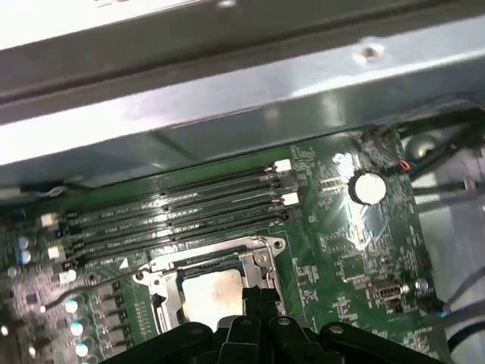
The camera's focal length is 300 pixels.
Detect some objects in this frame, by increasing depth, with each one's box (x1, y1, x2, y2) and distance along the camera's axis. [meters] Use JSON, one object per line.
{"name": "black cable", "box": [437, 300, 485, 329], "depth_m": 0.163}
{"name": "silver CPU processor", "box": [133, 236, 286, 334], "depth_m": 0.193}
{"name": "black cable", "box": [40, 268, 150, 313], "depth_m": 0.201}
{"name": "green motherboard", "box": [0, 132, 444, 364], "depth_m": 0.202}
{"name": "black cable", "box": [408, 123, 485, 181], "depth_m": 0.206}
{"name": "black cable", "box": [447, 322, 485, 353], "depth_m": 0.206}
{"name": "black cable", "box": [445, 266, 485, 309], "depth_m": 0.215}
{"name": "black cable", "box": [397, 108, 484, 140], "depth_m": 0.216}

